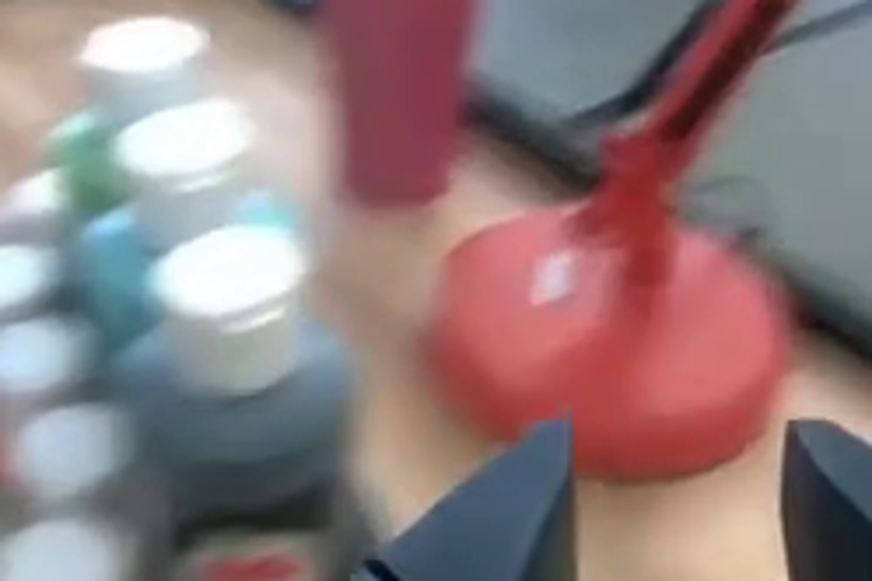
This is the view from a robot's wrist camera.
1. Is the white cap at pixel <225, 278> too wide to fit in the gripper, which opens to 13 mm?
yes
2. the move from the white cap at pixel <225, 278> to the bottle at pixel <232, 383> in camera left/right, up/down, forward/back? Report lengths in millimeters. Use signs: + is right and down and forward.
(0, 21, 4)
